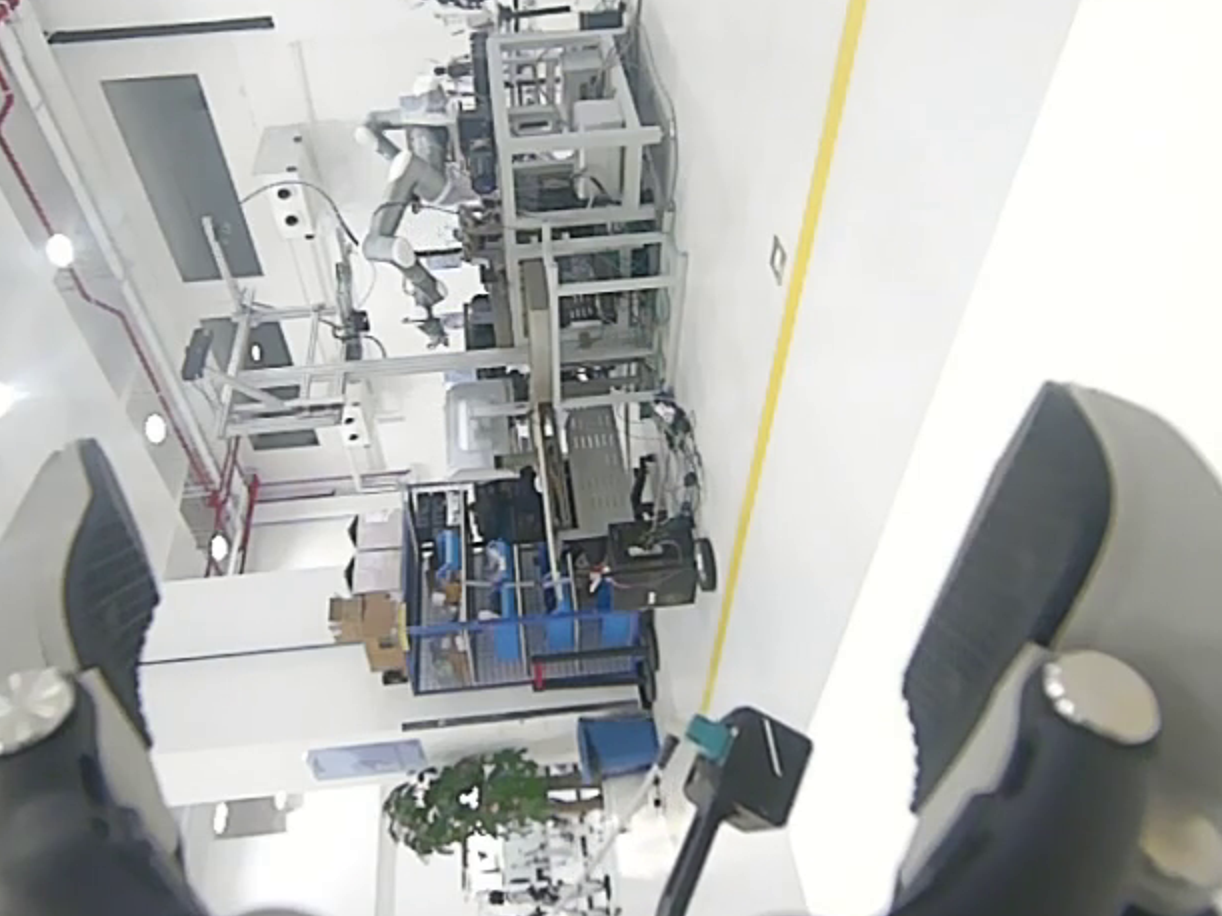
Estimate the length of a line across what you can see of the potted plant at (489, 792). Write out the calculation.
Real span: about 113.2 cm
Opposite edges: (389, 825), (547, 774)
Apparent span = sqrt((547 - 389)^2 + (825 - 774)^2) = 166 px
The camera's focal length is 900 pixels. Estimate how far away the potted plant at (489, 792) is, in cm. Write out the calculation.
Depth = focal length * real span / apparent span = 900 * 113.2 / 166 = 613.7 cm
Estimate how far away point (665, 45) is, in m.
3.938
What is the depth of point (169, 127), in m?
6.284
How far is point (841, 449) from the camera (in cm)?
251.4
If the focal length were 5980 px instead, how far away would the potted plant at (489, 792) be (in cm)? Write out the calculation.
Depth = focal length * real span / apparent span = 5980 * 113.2 / 166 = 4077.9 cm
